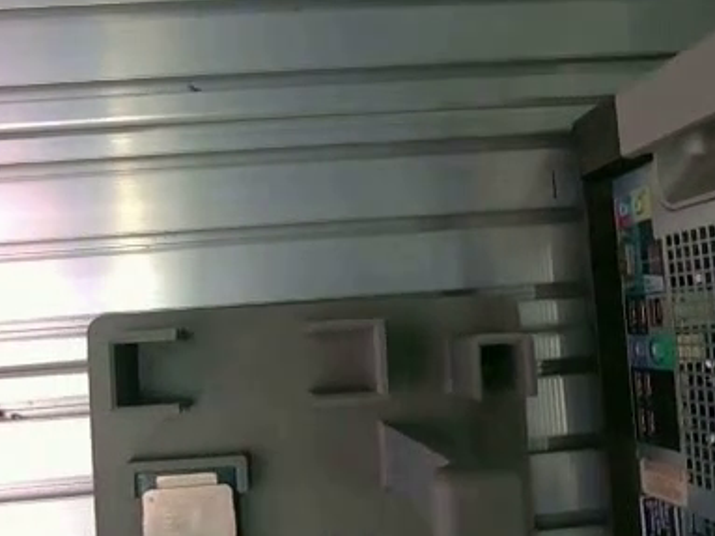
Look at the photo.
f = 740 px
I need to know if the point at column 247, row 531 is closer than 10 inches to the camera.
no
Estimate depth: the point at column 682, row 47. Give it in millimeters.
418 millimeters
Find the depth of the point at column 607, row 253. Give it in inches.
15.0 inches
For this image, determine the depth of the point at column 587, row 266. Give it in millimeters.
386 millimeters
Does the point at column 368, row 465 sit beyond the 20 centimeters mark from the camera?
yes
